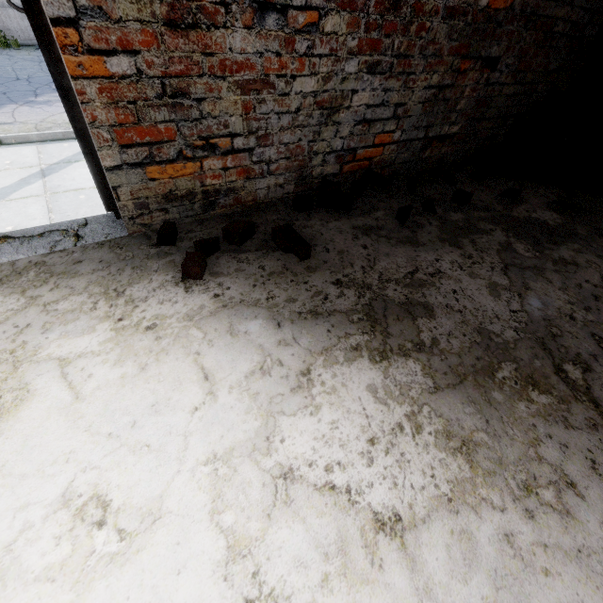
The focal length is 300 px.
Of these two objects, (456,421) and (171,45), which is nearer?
(456,421)

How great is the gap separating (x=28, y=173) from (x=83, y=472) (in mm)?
5496

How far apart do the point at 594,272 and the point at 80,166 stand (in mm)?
6524

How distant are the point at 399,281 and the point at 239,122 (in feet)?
4.38

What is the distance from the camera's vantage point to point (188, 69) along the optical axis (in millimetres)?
1482

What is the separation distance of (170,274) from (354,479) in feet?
4.36

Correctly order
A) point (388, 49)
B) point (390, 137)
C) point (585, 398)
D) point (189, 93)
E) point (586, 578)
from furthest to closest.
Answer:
point (390, 137)
point (388, 49)
point (189, 93)
point (585, 398)
point (586, 578)

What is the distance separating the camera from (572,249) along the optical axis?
7.42 feet

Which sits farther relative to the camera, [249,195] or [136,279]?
[249,195]

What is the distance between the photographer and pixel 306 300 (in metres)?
1.62

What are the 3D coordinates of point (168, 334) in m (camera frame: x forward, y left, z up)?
(1.38, 0.61, -0.15)

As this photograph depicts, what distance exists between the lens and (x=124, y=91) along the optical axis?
1.41 metres

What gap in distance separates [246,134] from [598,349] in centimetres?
230

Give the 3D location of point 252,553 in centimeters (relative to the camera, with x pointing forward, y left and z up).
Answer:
(89, 14, -74)

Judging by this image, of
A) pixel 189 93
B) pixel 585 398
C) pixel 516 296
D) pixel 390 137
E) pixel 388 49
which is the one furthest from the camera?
pixel 390 137

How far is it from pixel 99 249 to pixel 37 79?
32.4 feet

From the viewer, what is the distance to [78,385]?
3.86 ft

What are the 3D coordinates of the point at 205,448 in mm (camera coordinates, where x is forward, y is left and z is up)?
(1069, 339, -520)

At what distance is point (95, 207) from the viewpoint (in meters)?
4.10

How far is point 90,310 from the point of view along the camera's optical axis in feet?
4.70

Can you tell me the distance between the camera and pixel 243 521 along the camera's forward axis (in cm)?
94

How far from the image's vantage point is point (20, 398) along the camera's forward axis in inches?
44.2

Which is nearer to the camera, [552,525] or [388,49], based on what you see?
[552,525]
